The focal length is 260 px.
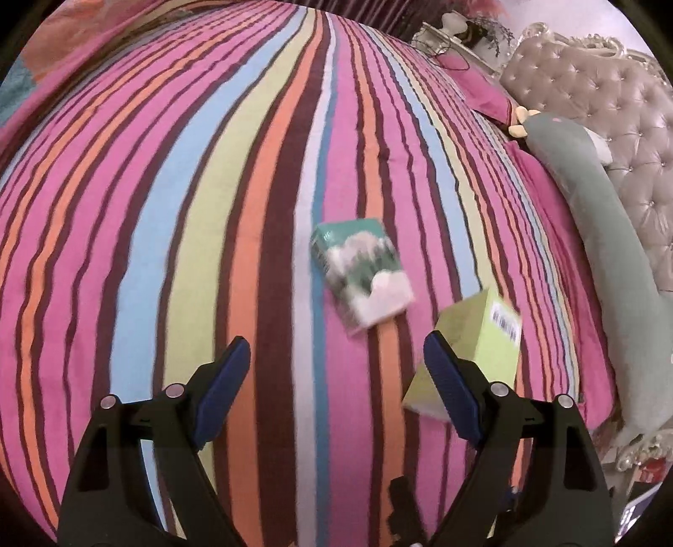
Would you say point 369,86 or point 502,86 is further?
point 502,86

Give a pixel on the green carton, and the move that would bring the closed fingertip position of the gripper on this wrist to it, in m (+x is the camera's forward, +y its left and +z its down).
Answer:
[475,349], offset (0.004, -0.083, 0.011)

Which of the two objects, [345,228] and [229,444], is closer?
[229,444]

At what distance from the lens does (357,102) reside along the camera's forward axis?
11.37 inches

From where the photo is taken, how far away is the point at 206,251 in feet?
0.49

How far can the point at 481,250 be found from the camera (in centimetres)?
26.0

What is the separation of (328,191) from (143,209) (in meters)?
0.14

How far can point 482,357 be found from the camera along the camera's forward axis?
131 millimetres

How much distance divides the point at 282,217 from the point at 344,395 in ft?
0.41

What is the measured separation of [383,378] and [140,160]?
24.8cm

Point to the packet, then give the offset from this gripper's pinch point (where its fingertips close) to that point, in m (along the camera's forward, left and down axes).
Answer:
(361, 274), offset (0.029, -0.015, -0.034)

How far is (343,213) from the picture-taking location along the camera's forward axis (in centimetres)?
20.0

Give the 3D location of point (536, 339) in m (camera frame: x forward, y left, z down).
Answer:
(0.251, -0.255, 0.084)

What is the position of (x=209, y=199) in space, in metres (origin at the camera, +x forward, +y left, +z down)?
(0.162, 0.090, -0.052)

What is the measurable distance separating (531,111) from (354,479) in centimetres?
104.7

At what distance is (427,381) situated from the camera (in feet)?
0.50

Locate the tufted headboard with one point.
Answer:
[609,97]

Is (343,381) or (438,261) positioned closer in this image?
(343,381)

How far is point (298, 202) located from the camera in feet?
0.62

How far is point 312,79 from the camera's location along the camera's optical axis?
281mm
